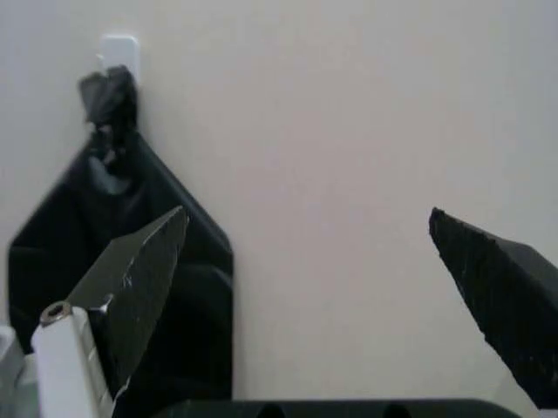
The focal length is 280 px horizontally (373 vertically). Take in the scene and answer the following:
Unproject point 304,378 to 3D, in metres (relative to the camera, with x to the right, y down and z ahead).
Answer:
(0.038, 0.165, 0.370)

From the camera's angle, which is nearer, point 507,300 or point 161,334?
point 507,300

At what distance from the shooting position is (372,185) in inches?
13.43

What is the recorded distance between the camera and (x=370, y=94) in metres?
0.33

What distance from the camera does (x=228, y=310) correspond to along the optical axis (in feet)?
1.17

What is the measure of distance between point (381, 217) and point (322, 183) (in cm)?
7.8

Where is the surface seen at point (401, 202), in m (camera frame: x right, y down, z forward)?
(0.152, -0.008, 0.340)

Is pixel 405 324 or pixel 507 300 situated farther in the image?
pixel 405 324

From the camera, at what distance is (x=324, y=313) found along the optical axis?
36.0cm

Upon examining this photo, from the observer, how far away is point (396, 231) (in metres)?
0.34

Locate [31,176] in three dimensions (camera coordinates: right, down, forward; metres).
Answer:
(-0.330, -0.035, 0.380)

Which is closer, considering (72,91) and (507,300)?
(507,300)

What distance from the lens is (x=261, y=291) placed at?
0.36 m

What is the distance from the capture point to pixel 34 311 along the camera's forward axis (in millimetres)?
379

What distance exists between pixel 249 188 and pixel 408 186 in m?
0.19

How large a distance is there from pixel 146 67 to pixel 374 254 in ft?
1.10

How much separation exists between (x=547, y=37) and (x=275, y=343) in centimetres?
41.1

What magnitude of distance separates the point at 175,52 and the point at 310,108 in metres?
0.17

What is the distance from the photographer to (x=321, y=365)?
1.200 feet

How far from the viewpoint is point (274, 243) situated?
14.09 inches
